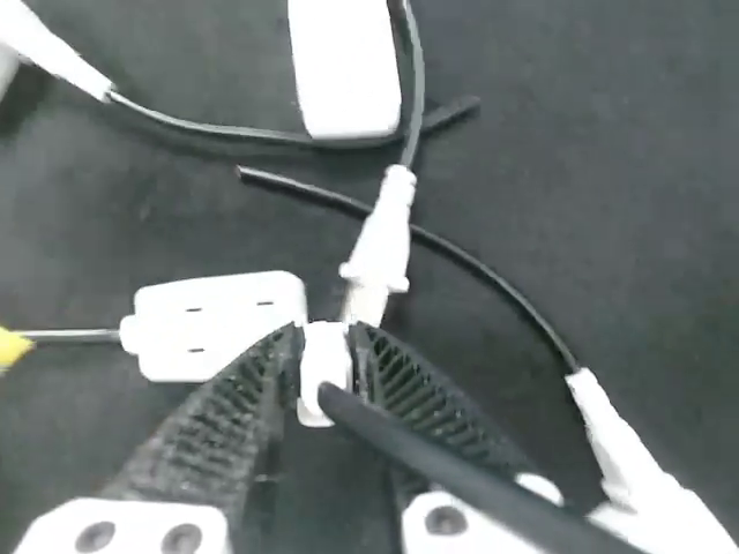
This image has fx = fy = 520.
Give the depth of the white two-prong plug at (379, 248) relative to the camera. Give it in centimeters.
15.8 cm.
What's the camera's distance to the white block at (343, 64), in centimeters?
16.4 cm.
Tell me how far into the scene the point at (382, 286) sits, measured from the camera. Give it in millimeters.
157 mm.
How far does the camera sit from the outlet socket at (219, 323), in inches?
6.0 in.
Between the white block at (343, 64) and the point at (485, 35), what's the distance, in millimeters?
54 mm.
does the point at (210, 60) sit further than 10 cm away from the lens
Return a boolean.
True
